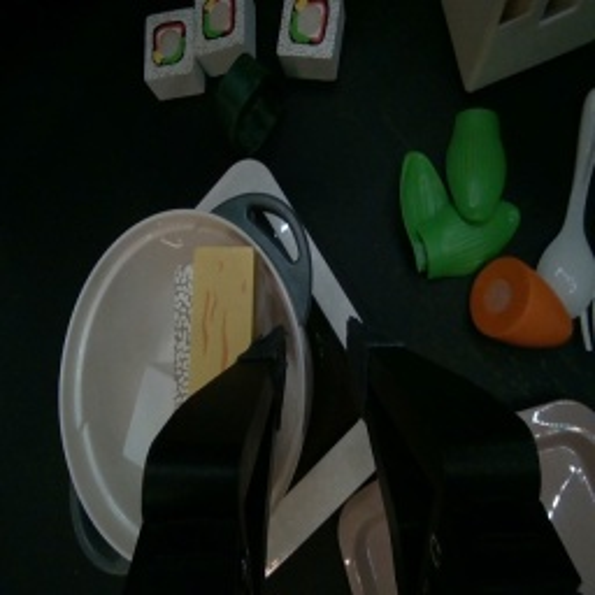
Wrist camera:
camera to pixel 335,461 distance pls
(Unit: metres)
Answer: 0.186
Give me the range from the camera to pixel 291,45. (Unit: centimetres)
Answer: 22.9
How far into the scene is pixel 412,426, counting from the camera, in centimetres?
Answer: 8.4
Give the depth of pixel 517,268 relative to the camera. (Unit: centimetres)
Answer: 18.7
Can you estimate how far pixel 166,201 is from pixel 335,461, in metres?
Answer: 0.178
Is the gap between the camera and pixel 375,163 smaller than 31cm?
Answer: Yes.
